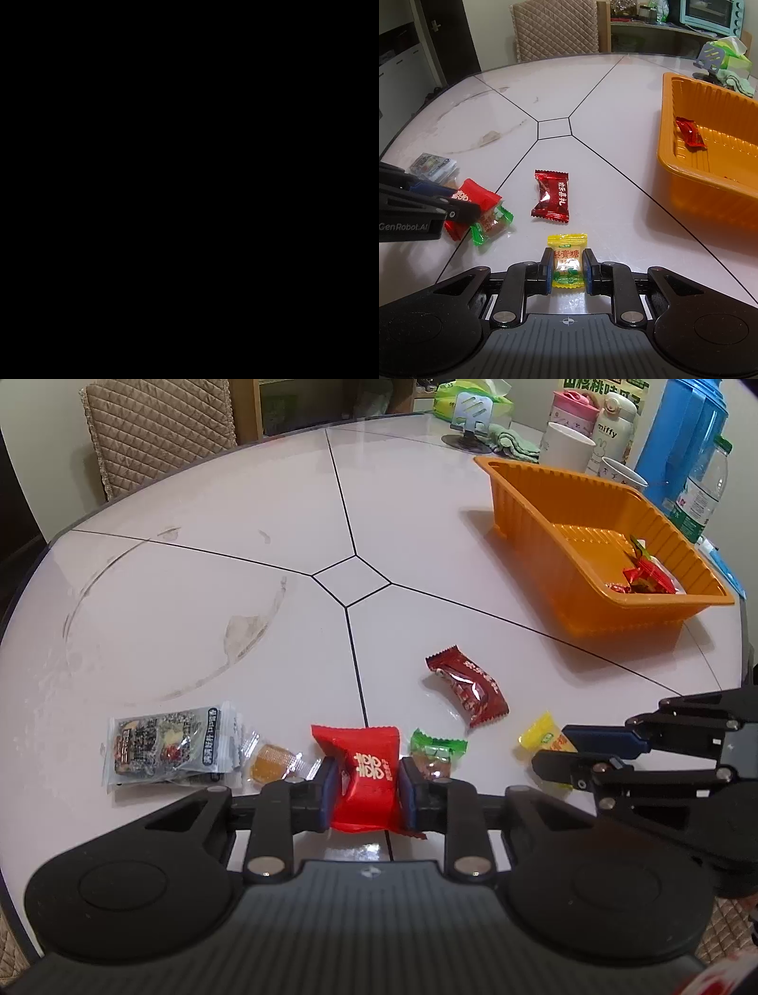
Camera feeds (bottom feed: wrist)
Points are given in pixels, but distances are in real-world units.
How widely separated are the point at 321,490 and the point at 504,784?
0.34m

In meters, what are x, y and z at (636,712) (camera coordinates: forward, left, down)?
(0.218, -0.207, 0.027)

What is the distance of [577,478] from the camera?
0.31 m

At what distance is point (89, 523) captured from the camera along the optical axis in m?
0.33

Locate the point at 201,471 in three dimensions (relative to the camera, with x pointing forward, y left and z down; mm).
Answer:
(387, 234, -285)

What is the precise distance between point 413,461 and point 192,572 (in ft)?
1.09

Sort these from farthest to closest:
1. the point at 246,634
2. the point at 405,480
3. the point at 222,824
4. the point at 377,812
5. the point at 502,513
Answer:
the point at 405,480 > the point at 502,513 > the point at 246,634 > the point at 377,812 > the point at 222,824

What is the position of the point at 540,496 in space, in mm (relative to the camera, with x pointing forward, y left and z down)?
(321, -189, -201)

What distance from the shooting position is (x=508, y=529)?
304mm

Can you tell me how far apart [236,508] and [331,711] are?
0.26 metres

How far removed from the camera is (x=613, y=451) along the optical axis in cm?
40.6

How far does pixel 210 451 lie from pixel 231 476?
2.271 feet

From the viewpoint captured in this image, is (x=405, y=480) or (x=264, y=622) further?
(x=405, y=480)

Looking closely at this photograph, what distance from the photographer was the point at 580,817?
0.07 m

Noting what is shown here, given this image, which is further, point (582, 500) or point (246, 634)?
point (582, 500)

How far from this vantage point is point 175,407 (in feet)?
2.16

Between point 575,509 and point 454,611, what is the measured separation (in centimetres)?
25.0

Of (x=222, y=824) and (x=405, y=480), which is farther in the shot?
(x=405, y=480)

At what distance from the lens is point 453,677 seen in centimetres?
20.7

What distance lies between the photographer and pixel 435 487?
37.1 centimetres

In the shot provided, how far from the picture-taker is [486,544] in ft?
1.02

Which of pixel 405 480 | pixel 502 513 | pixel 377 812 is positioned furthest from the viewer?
pixel 405 480

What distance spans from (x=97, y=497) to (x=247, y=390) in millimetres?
672
